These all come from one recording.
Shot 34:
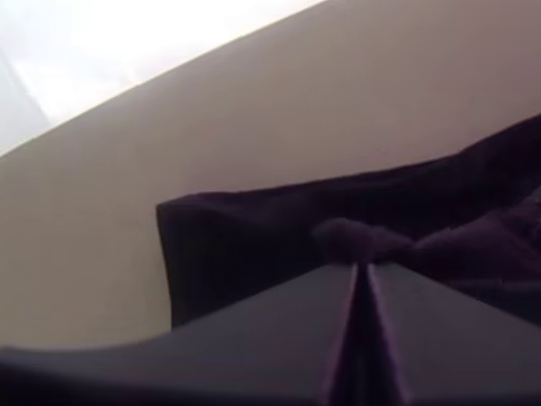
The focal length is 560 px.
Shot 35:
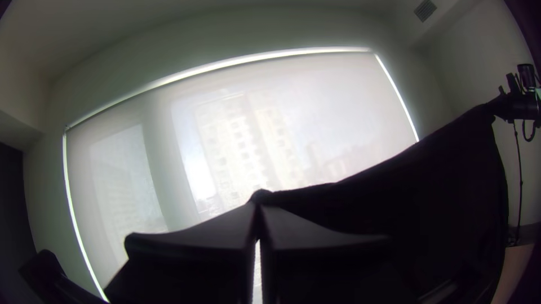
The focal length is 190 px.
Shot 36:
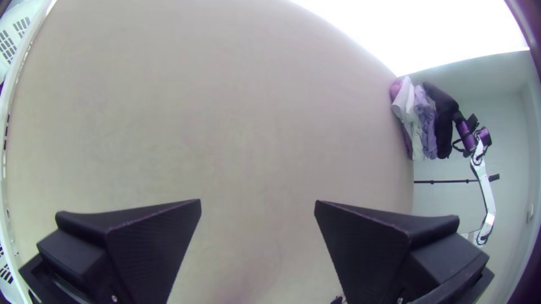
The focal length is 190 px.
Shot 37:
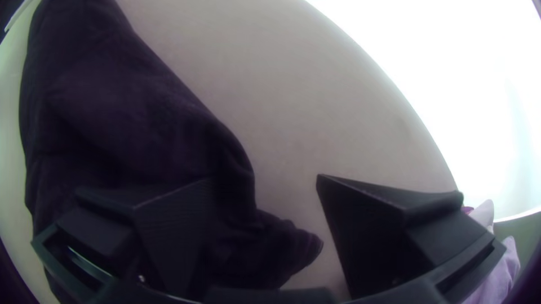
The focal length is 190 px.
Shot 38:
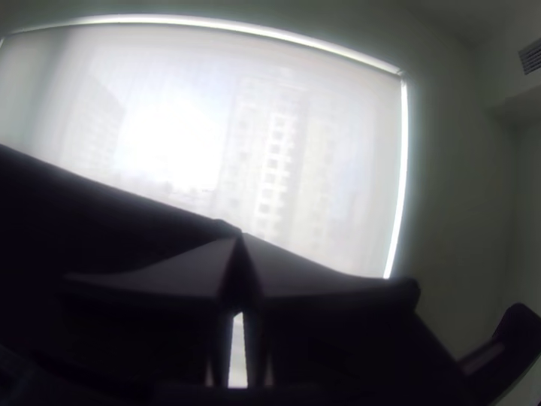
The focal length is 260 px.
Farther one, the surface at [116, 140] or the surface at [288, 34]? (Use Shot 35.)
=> the surface at [288, 34]
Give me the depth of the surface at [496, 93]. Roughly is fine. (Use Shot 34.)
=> 44 cm
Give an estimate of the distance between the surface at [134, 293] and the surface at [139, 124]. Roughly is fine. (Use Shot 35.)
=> 90 cm
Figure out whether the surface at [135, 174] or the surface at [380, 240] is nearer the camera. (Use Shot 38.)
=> the surface at [135, 174]
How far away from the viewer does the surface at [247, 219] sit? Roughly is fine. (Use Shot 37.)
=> 10 cm
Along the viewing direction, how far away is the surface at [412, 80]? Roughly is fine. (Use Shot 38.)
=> 81 cm
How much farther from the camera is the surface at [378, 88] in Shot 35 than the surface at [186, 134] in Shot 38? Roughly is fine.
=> 23 cm
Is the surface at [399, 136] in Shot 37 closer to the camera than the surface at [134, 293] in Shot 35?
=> no
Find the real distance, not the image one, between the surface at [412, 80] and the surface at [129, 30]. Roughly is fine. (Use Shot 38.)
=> 112 cm
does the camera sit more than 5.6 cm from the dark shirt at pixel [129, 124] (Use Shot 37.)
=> yes
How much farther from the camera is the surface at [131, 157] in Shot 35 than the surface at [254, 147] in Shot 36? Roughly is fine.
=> 45 cm
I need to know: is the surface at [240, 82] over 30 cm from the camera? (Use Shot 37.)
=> no
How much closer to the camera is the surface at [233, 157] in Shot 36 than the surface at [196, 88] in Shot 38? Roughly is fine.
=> 50 cm
